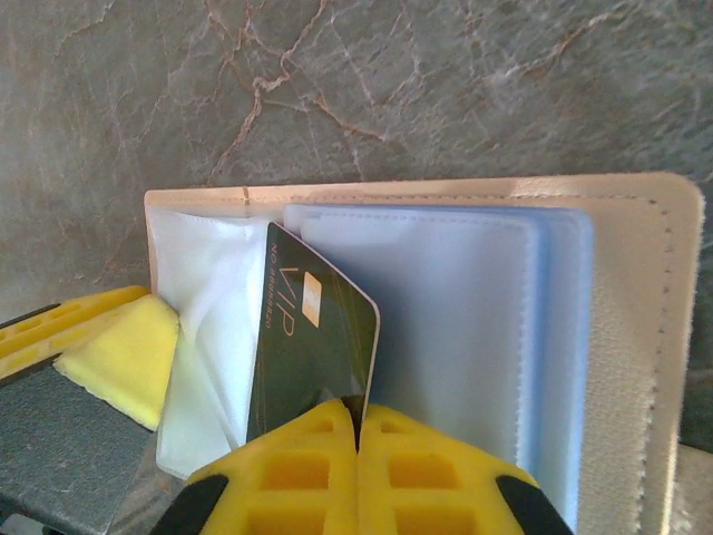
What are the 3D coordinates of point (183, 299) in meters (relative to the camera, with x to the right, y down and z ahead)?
(-0.061, 0.012, 0.150)

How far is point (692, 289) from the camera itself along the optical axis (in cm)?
6.4

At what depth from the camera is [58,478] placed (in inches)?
4.62

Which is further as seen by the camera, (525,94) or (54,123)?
(54,123)

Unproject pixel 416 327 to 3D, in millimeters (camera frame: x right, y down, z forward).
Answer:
(11, 13, 89)

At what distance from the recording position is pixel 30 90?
0.225m

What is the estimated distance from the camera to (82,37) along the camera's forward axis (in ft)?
0.581

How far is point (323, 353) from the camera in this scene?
101 millimetres

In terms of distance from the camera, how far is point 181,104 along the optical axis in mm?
140

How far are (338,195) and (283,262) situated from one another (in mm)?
23

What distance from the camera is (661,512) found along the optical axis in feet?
0.232

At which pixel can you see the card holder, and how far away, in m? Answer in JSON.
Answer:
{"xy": [640, 334], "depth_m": 0.069}

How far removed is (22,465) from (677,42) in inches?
6.49

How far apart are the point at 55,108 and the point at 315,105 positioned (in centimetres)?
17.5

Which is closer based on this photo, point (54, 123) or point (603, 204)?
point (603, 204)

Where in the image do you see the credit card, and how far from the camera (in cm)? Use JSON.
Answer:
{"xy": [312, 341], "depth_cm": 10.4}

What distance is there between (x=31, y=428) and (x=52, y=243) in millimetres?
163

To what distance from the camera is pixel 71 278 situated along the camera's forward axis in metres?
0.229

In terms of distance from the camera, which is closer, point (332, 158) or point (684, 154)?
point (684, 154)
